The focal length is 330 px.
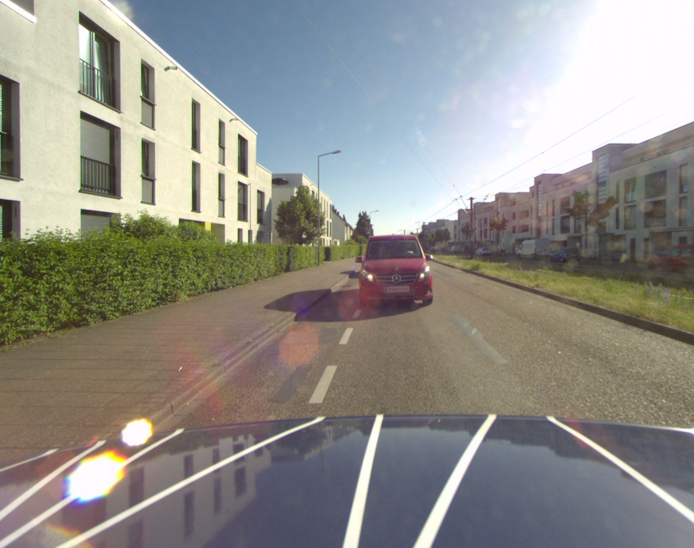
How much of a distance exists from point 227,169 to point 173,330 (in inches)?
568

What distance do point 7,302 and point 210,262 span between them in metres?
5.12

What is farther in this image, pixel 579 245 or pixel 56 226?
pixel 579 245

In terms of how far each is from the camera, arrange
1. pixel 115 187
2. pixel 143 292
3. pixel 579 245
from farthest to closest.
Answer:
pixel 579 245 → pixel 115 187 → pixel 143 292

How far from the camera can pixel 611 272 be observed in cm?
1742

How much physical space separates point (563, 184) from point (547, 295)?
49.9 metres

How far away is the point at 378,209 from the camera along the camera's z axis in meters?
65.3

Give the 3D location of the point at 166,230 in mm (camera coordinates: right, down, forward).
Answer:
(-5002, -1284, 9934)

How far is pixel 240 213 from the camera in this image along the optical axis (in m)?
21.1

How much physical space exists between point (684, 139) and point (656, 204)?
21.3ft

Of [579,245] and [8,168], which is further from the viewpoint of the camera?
[579,245]

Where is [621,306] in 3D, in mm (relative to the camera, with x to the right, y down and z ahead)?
(5817, 698, 6513)

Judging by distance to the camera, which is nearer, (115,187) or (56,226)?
(56,226)

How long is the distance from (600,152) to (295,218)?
36347 millimetres

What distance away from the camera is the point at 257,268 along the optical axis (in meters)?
13.9

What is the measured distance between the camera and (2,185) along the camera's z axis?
8413 millimetres

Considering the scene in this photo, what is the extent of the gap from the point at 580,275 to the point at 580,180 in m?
32.6

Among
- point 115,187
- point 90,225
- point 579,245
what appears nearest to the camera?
point 90,225

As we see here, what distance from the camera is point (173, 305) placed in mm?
8904

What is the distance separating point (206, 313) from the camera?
26.6ft

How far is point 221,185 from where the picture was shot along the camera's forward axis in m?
18.6

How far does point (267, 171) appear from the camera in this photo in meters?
24.7

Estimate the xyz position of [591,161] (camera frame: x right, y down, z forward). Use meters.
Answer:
(31.81, -14.59, 38.96)
